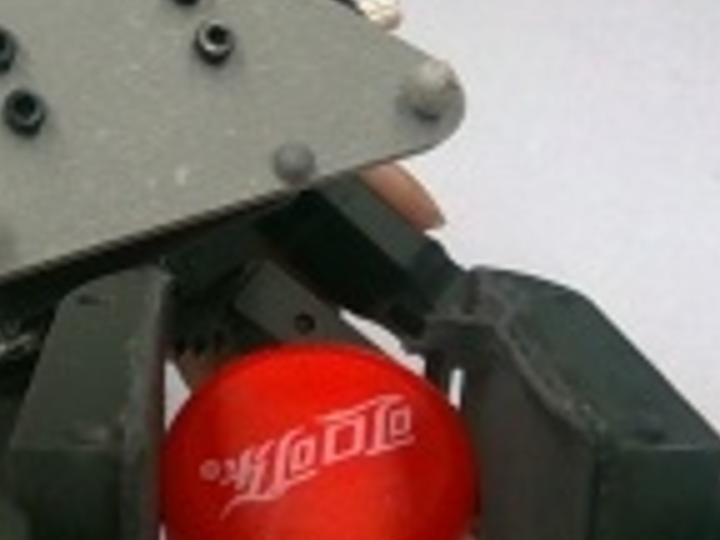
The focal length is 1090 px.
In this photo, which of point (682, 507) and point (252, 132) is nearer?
point (682, 507)

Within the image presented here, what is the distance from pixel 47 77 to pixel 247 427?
0.062 m

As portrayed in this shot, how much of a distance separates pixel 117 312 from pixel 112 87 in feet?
0.166

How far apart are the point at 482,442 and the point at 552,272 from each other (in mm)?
277

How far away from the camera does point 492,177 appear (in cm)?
40.3

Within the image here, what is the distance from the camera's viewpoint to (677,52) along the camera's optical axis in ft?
1.481

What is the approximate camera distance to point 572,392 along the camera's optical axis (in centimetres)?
8.3

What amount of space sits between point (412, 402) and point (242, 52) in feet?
0.196

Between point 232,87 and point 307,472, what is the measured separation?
6.3 cm

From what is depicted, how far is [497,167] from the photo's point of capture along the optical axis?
1.336ft

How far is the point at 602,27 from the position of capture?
466 mm

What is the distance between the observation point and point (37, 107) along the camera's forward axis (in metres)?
0.132

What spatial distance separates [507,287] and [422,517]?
25mm

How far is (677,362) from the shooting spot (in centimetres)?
34.2

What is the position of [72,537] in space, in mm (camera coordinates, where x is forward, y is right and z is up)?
(72, -20, -18)

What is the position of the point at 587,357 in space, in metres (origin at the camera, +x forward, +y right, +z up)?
(0.089, 0.018, -0.007)

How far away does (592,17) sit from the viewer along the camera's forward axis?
0.470 metres

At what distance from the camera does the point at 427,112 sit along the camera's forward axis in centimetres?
14.3

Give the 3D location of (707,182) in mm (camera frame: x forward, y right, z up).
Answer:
(399, 119, 30)
